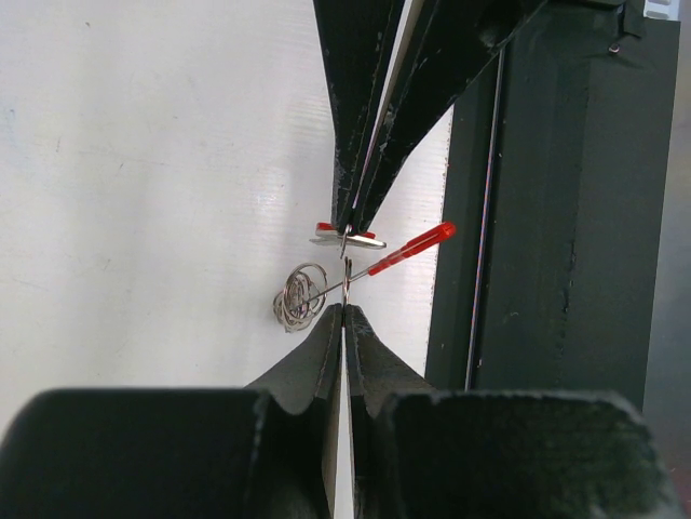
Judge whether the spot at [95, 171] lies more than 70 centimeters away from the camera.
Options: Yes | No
No
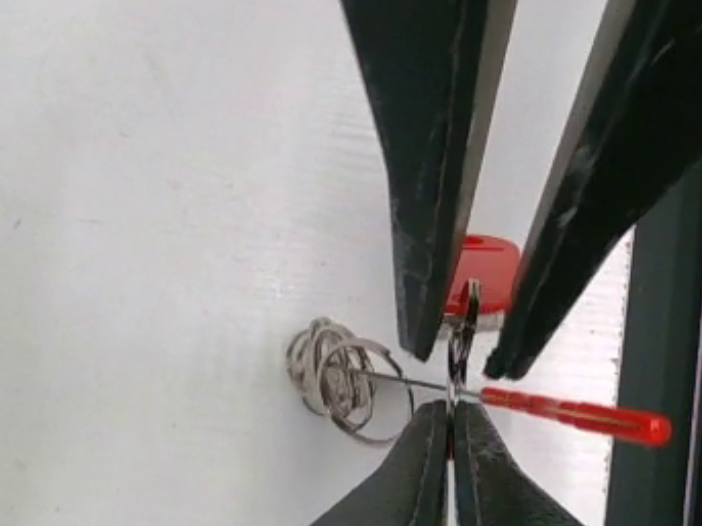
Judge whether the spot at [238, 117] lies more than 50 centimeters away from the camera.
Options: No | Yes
No
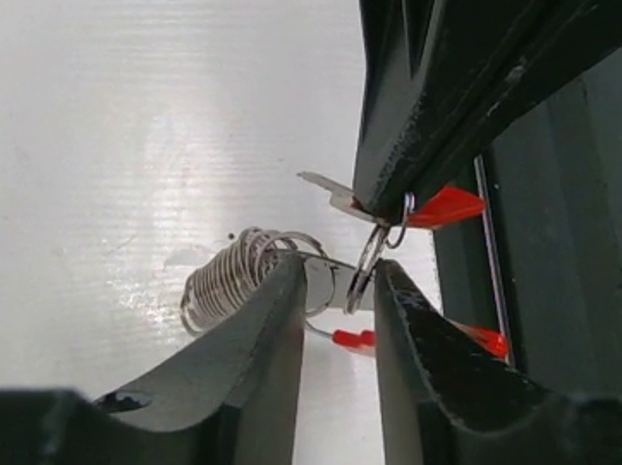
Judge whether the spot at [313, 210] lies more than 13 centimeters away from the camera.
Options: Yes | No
Yes
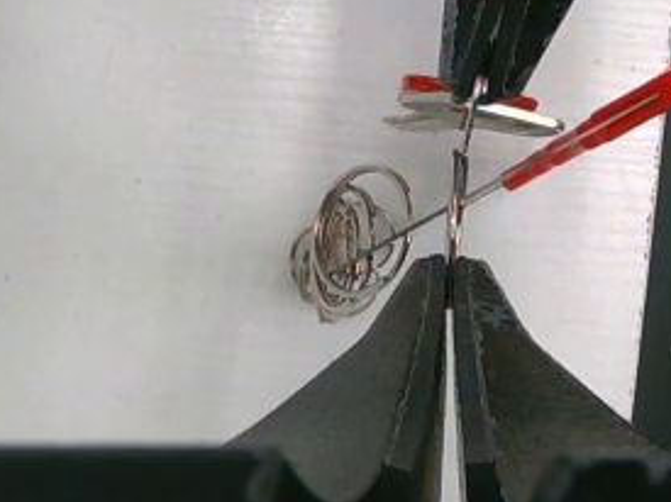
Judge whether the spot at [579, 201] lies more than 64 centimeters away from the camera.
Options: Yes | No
No
